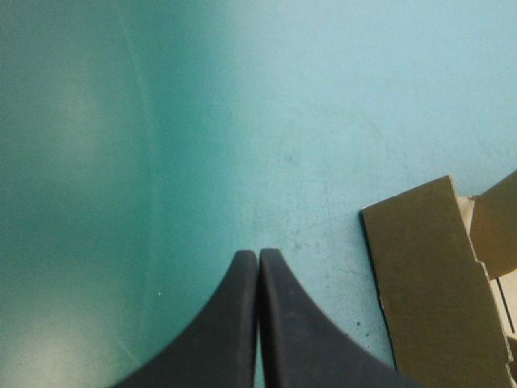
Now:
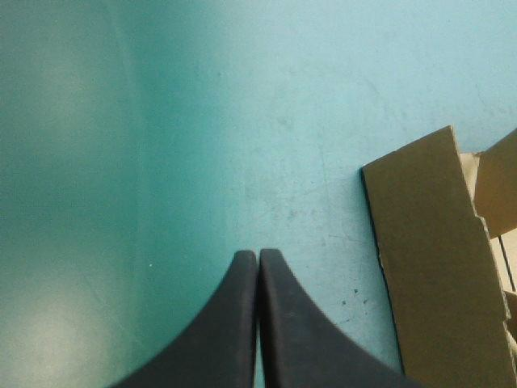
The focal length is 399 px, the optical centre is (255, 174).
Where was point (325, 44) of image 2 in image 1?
[329, 87]
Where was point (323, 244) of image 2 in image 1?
[327, 277]
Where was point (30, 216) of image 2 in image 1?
[48, 242]
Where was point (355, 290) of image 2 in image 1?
[358, 323]
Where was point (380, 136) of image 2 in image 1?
[382, 174]
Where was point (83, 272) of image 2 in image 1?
[95, 298]
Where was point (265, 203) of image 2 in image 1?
[271, 235]
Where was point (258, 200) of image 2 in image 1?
[265, 232]
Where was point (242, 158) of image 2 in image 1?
[250, 192]
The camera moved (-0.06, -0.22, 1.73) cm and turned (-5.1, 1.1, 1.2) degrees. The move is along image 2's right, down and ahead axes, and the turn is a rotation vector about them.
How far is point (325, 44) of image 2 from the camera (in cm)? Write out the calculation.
In image 1: (329, 87)
Lens distortion: small
Without the rotation = (329, 87) rotated by (5.1, -1.1, -1.2) degrees = (321, 48)
Shift in x = 321 - 325 = -4 px, too small to triangulate
Depth by eye ≈ 36.9 cm
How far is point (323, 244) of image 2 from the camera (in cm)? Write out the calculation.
In image 1: (327, 277)
Lens distortion: small
Without the rotation = (327, 277) rotated by (5.1, -1.1, -1.2) degrees = (320, 238)
Shift in y = 238 - 244 = -6 px, too small to triangulate
Depth by eye ≈ 32.4 cm
